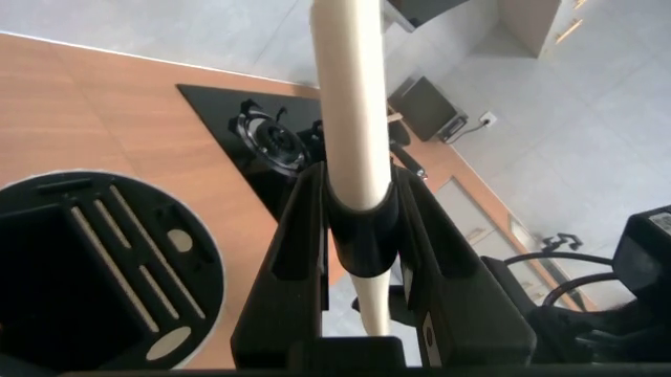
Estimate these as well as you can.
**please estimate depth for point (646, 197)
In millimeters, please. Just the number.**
1640

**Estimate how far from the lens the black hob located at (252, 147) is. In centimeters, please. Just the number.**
71.3

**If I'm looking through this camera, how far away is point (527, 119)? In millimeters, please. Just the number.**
1809

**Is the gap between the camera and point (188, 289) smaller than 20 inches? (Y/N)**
Y

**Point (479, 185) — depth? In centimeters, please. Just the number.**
182.0

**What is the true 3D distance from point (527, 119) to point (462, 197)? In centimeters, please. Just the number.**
62.4

